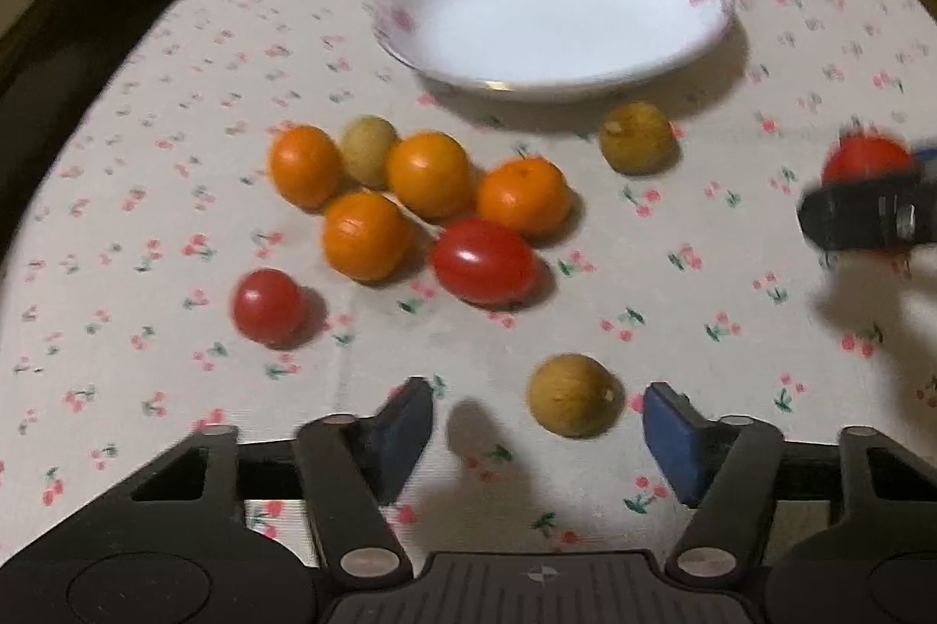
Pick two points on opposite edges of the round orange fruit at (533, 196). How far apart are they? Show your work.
True size ≈ 3.3 cm
Opposite edges: (485, 176), (569, 212)
Apparent size = √((569 - 485)² + (212 - 176)²) = 91 px
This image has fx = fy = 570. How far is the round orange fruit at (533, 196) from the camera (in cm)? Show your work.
Distance = focal length × true size / apparent size = 570 × 3.3 / 91 = 20.7 cm
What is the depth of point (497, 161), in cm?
24.3
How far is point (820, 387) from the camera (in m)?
0.177
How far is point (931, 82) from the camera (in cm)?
26.3
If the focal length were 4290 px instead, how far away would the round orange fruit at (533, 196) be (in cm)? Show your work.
Distance = focal length × true size / apparent size = 4290 × 3.3 / 91 = 155.6 cm
